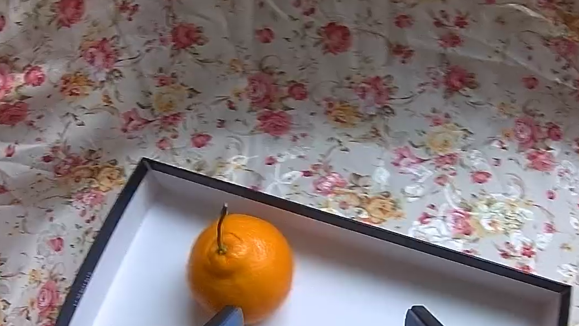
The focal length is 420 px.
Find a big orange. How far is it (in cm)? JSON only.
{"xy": [241, 259], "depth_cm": 22.8}
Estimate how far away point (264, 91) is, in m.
0.334
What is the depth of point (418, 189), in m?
0.330
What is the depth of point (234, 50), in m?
0.311
